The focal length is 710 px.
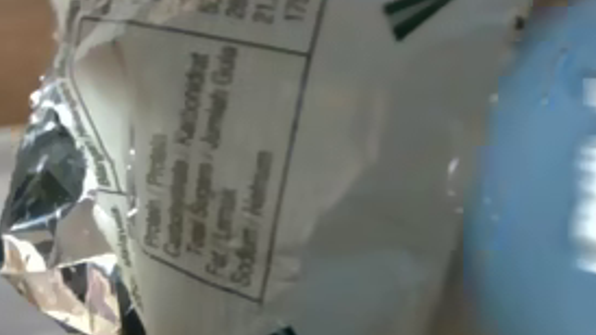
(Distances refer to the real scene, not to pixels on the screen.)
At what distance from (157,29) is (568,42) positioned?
25.3cm

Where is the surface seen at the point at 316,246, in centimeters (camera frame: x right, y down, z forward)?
(0.1, 0.7, 6.4)

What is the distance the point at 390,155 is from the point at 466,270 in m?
0.248

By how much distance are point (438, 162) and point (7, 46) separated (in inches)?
12.91

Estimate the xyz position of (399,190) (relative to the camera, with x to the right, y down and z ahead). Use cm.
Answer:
(0.9, 0.2, 6.5)

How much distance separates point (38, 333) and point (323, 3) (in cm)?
27.2

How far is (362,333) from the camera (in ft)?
0.218

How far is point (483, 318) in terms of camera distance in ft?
0.971

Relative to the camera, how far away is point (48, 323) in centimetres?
29.6

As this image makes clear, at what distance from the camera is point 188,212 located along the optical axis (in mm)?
66

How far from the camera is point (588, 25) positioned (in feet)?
0.940

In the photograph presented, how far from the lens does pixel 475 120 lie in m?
0.067

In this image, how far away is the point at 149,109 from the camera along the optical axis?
0.220 ft

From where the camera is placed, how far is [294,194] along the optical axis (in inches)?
2.52

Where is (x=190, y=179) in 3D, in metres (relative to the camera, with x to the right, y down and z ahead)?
(-0.010, 0.001, 0.066)

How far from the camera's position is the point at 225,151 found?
0.065 m
